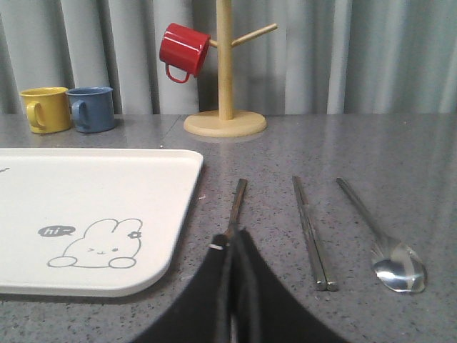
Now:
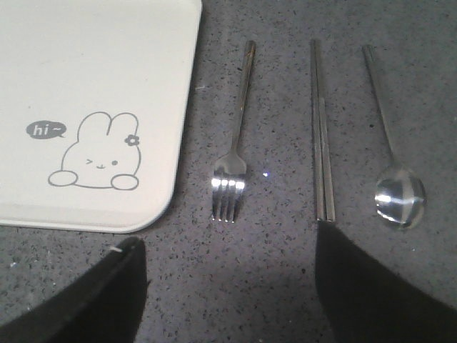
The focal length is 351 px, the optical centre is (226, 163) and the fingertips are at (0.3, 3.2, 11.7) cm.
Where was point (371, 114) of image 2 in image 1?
[354, 216]
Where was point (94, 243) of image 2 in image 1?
[80, 311]
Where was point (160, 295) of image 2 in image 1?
out of view
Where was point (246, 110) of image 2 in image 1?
[241, 215]
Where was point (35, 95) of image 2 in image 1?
[53, 211]
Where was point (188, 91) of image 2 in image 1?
[188, 204]
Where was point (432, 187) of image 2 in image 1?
[428, 261]
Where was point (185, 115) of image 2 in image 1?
[185, 217]
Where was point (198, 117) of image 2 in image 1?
[198, 221]
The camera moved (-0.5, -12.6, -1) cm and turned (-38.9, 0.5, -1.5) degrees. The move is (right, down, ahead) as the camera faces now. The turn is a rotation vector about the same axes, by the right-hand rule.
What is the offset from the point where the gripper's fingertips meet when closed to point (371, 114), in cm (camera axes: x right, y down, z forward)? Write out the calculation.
Same point in image 1: (354, 216)
Lens distortion: small
Without the rotation = (354, 216) rotated by (38.9, -0.5, 1.5) degrees = (370, -38)
Parallax in y = -38 - 114 = -152 px
Pixels from centre = -38 - 163 = -201 px
Depth = (focal length * move down - pixels from centre * move ahead) / parallax = (351 * (-12.6) - (-201) * (-1)) / (-152) = (-4422.6 - 201) / (-152) = -4623.6 / (-152) = 30.4 cm
Right of the camera = (x - centre x) * depth / focal length = (371 - 226) * 30.4 / 351 = 12.6 cm
Down from the camera = (y - centre y) * depth / focal length = (114 - 163) * 30.4 / 351 = -4.2 cm
From the fingertips = (right, down, depth) - fingertips = (12.6, -4.2, 30.4) - (0.3, 3.2, 11.7) = (12.3, -7.4, 18.7) cm
Between the fingers? no
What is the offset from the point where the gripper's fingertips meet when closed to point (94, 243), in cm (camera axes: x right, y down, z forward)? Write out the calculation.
Same point in image 1: (80, 311)
Lens distortion: small
Without the rotation = (80, 311) rotated by (38.9, -0.5, 1.5) degrees = (81, 58)
Parallax in y = 58 - 243 = -185 px
Pixels from centre = 58 - 163 = -105 px
Depth = (focal length * move down - pixels from centre * move ahead) / parallax = (351 * (-12.6) - (-105) * (-1)) / (-185) = (-4422.6 - 105) / (-185) = -4527.6 / (-185) = 24.5 cm
Right of the camera = (x - centre x) * depth / focal length = (94 - 226) * 24.5 / 351 = -9.2 cm
Down from the camera = (y - centre y) * depth / focal length = (243 - 163) * 24.5 / 351 = 5.6 cm
From the fingertips = (right, down, depth) - fingertips = (-9.2, 5.6, 24.5) - (0.3, 3.2, 11.7) = (-9.5, 2.4, 12.8) cm
Between the fingers? no
